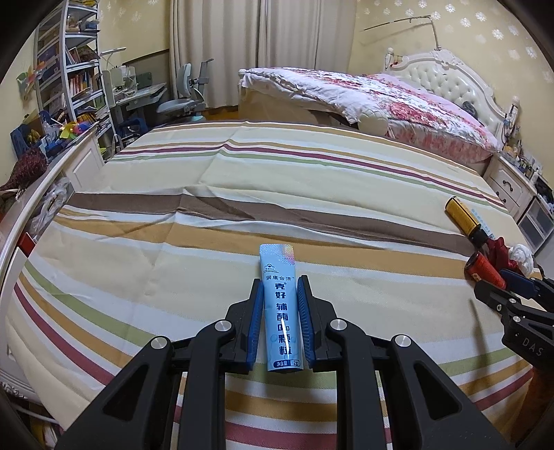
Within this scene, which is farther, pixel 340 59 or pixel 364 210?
pixel 340 59

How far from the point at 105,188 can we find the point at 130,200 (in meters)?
0.08

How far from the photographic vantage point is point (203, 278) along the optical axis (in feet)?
0.47

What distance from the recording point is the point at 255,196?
205mm

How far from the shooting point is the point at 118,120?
4.163ft

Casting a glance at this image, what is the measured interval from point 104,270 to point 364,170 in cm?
31.2

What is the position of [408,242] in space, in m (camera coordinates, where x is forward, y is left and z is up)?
(0.171, -0.119, -0.009)

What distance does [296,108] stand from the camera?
86.1 cm

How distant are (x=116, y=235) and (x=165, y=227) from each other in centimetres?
5.9

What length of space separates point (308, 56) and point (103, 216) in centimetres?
311.2

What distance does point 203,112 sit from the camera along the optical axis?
2.35m

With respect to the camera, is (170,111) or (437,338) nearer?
(437,338)

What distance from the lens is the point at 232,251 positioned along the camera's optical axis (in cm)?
15.9

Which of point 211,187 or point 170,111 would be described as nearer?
point 211,187

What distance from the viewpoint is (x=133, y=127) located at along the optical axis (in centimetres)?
135.6

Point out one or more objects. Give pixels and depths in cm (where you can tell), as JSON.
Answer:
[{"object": "light blue sachet", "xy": [280, 305], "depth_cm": 11.0}, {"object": "red bottle", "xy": [485, 272]}, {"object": "striped bedsheet", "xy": [242, 194], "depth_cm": 20.7}, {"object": "desk", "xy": [138, 98], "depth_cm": 127.0}]

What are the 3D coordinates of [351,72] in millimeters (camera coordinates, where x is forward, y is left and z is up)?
(2425, -1102, 2447)

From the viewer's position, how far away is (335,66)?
2321mm
